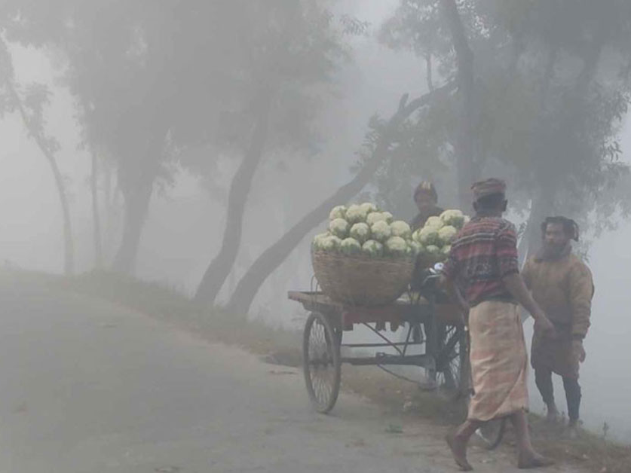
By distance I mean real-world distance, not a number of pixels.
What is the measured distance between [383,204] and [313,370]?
13843 mm

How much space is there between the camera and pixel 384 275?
314 inches

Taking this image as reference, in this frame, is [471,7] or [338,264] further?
[471,7]

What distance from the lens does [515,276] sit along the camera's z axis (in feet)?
21.5

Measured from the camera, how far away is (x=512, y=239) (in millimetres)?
6612

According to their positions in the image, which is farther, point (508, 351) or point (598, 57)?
point (598, 57)

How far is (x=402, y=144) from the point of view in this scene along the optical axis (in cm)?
2261

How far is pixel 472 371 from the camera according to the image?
6.85m

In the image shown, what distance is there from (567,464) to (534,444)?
21.2 inches

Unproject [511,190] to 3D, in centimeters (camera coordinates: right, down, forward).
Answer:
(442, -105, 2328)

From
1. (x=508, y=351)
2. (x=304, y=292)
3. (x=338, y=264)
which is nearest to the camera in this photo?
(x=508, y=351)

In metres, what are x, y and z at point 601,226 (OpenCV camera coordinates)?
(8.36, -0.30, 30.15)

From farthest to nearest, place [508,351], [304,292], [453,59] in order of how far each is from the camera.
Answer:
[453,59] → [304,292] → [508,351]

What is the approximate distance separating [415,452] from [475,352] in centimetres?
111

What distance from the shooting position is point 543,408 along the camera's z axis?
10.1 metres

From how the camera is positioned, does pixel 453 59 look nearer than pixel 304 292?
No

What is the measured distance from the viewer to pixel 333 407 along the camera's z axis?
30.3 ft

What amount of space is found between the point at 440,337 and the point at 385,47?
28427 millimetres

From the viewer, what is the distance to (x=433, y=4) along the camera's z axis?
22556mm

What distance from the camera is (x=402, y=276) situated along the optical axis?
26.4ft

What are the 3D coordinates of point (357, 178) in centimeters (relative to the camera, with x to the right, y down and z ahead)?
(98, -135, 2403)

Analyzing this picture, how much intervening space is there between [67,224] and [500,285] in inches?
1464

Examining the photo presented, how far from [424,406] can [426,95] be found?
16.0 m
